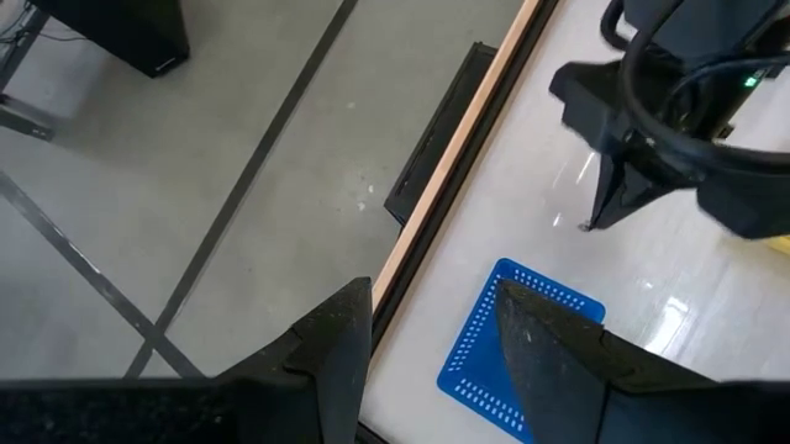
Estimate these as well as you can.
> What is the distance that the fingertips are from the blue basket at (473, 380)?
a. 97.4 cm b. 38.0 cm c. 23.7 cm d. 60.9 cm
b.
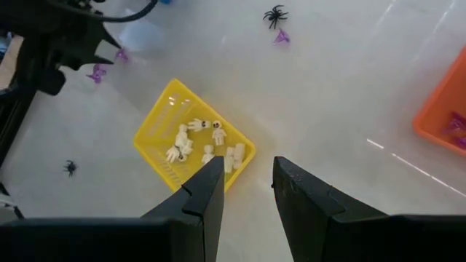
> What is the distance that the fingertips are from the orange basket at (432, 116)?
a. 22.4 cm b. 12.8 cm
a.
